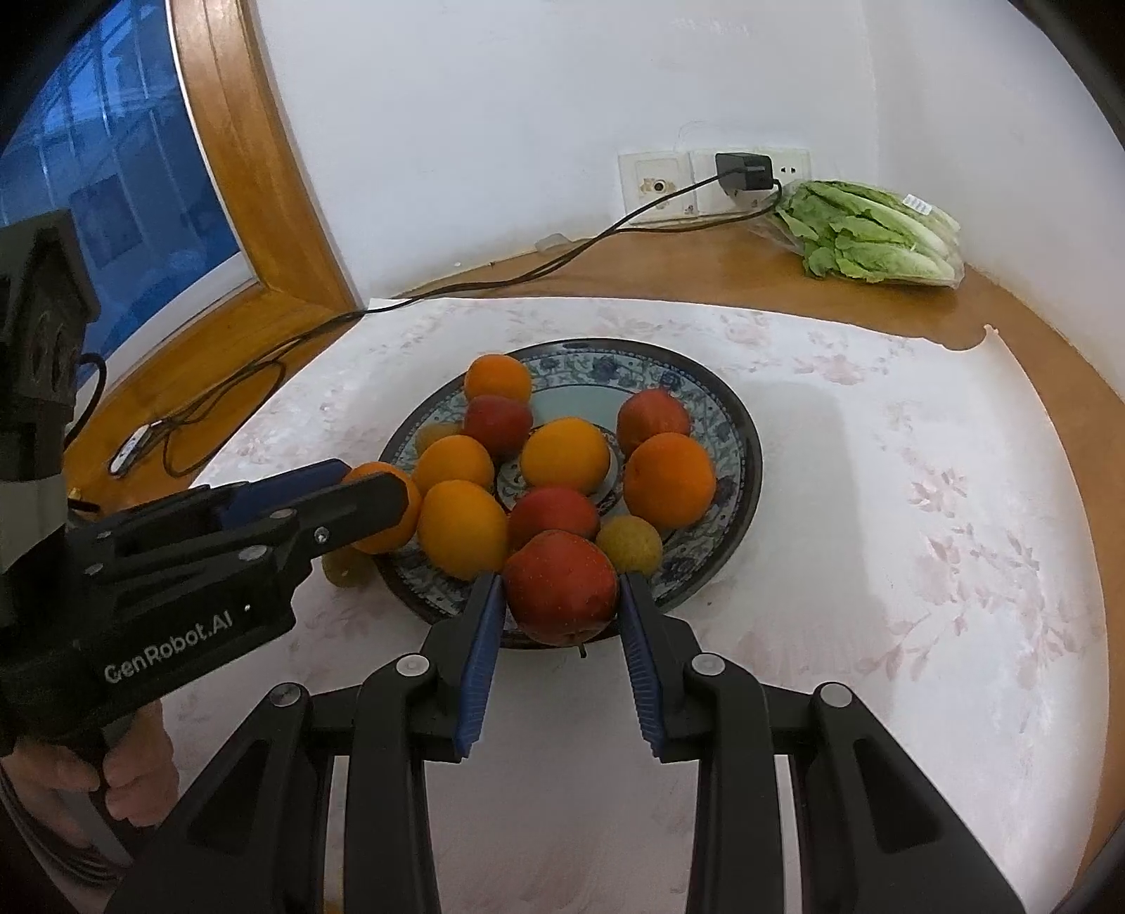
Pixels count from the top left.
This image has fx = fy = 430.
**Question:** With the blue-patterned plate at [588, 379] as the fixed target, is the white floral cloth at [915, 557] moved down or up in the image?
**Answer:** up

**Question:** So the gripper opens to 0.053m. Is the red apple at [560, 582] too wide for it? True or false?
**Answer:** false

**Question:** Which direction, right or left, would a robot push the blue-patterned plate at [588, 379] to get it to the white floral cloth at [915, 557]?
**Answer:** right

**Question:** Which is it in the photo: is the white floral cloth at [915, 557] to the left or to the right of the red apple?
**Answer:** right

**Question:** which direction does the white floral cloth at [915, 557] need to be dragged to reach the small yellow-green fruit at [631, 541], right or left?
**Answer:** left

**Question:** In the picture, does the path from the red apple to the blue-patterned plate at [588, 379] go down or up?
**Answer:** up

